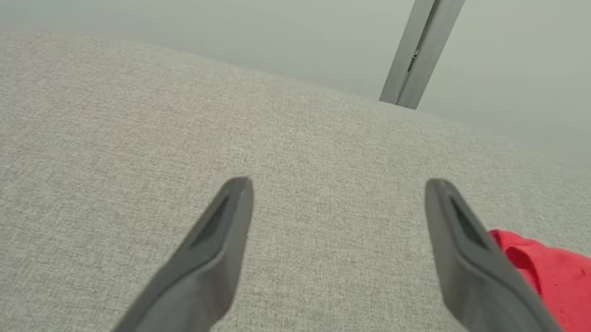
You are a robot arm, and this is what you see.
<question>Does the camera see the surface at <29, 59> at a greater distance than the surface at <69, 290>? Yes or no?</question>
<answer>Yes</answer>
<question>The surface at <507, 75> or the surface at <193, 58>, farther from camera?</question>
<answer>The surface at <507, 75> is farther.</answer>
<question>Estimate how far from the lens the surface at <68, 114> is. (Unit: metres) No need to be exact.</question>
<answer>Roughly 0.31 meters.</answer>
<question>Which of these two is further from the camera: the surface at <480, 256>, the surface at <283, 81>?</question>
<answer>It's the surface at <283, 81>.</answer>
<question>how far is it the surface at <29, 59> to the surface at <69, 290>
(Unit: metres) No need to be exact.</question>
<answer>My estimate is 0.25 meters.</answer>
